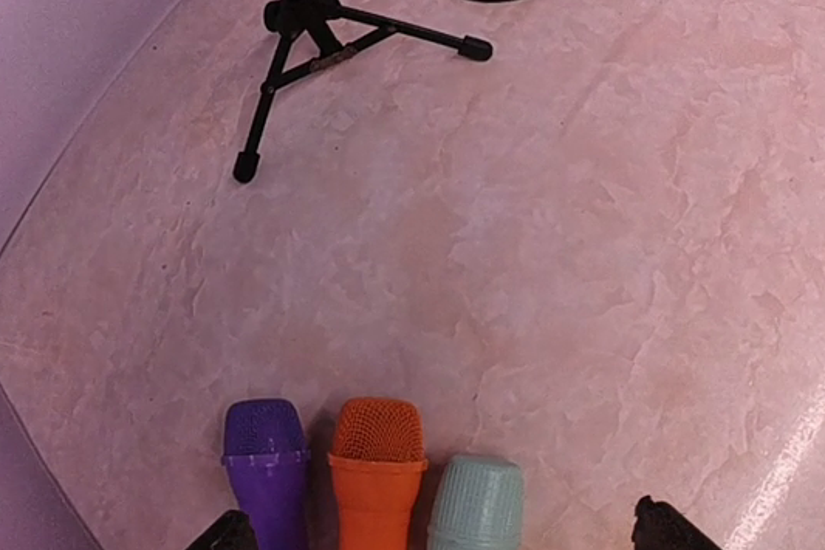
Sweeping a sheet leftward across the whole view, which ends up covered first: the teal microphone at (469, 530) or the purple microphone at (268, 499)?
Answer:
the teal microphone
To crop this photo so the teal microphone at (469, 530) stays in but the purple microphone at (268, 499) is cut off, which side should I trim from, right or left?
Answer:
left
